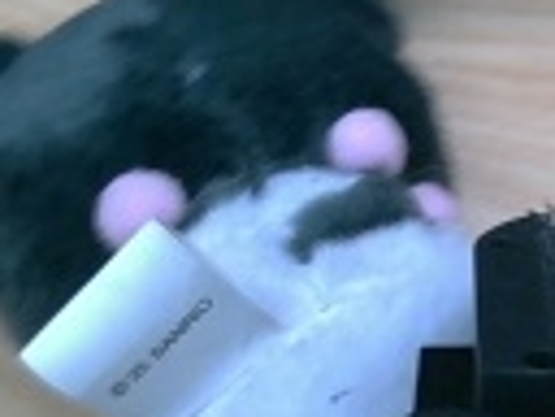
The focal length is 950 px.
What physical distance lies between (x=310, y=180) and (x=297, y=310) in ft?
0.093

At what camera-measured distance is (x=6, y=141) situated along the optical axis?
0.136 metres

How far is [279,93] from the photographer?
0.440 feet

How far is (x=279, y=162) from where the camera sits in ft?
0.430

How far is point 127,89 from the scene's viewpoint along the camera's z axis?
134 mm

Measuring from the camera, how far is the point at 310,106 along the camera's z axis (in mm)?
133

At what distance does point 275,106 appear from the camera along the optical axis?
13.4 centimetres

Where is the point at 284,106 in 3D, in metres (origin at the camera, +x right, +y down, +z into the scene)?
(0.002, -0.014, 0.134)

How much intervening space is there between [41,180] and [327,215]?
0.141ft

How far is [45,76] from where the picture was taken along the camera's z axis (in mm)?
140

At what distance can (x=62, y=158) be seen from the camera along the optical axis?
13.3cm

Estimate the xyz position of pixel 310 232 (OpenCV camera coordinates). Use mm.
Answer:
(4, 3, 110)

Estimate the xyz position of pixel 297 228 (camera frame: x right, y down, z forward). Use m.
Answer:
(0.003, 0.002, 0.115)

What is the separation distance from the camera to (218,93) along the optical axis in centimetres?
13.3

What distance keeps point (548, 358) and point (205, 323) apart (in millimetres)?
47

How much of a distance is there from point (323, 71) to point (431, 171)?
0.067 feet

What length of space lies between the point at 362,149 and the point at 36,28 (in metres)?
0.120
